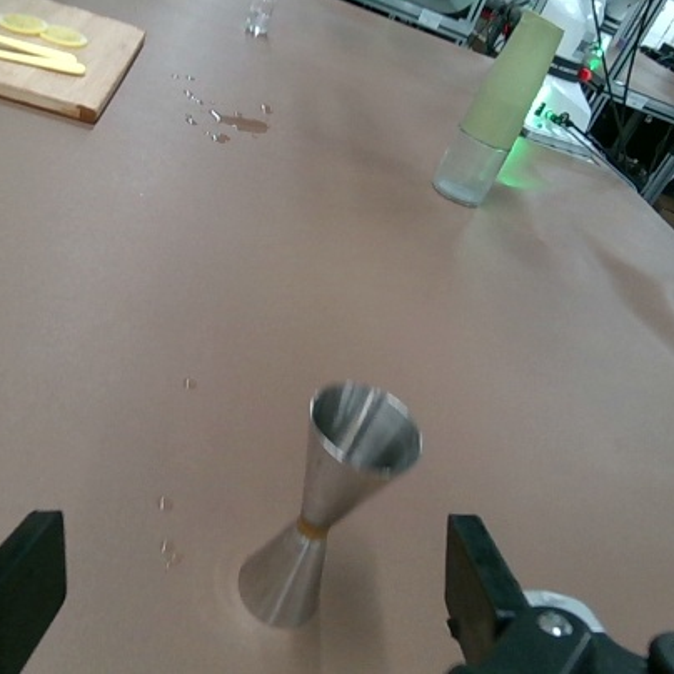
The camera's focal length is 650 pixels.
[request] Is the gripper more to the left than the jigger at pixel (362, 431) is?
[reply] yes
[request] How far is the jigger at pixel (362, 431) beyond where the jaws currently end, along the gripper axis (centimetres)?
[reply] 10.4 centimetres
